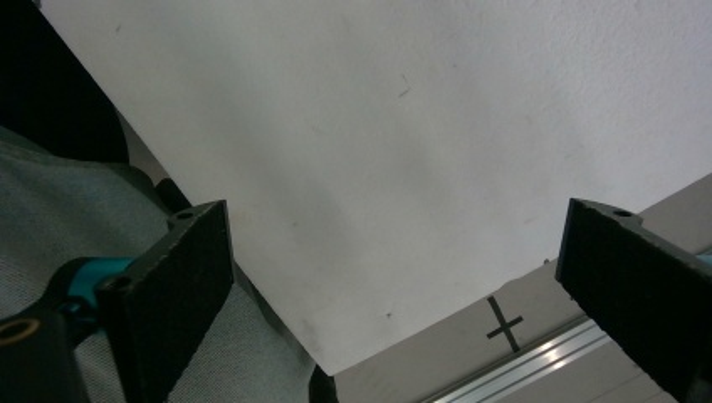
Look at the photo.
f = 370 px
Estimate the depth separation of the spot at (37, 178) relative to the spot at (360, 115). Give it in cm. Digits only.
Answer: 2.5
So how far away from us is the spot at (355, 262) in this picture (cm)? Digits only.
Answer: 16.5
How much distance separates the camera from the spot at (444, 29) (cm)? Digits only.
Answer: 14.3
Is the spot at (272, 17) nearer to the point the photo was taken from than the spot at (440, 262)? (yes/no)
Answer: Yes.
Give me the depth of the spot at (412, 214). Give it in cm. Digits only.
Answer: 16.2
